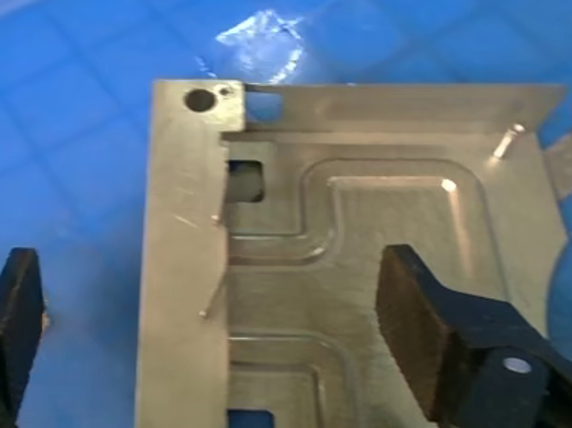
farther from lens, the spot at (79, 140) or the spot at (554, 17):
the spot at (554, 17)
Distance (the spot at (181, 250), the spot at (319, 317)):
0.043 m
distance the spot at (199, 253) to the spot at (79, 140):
0.080 m
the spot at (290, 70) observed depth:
0.251 m
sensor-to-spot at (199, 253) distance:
0.176 m
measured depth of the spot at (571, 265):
0.219 m
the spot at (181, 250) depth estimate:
0.176 m
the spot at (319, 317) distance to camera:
0.188 m
